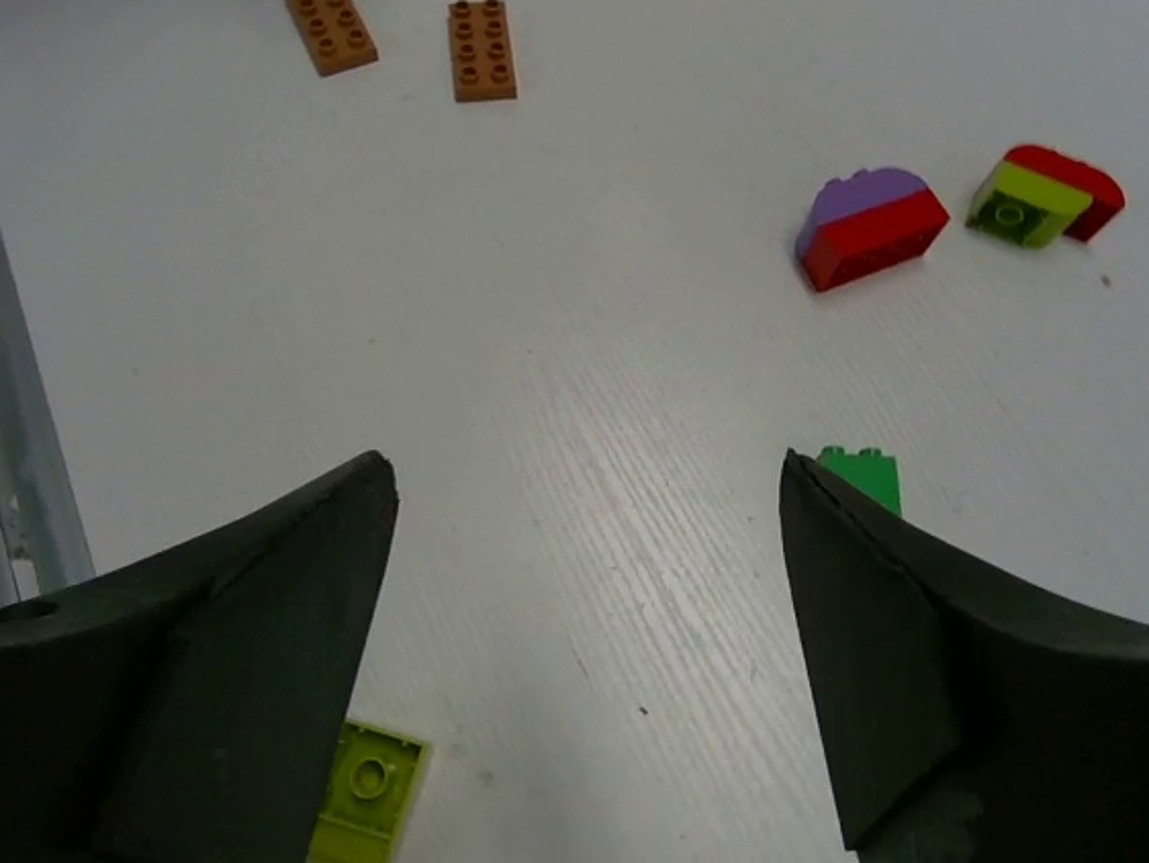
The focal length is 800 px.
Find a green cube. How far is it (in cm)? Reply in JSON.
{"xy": [1021, 207], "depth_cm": 39.5}
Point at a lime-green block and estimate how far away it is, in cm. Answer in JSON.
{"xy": [381, 765], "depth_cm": 27.7}
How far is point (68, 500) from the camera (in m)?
0.33
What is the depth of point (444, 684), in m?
0.31
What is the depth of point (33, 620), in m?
0.07
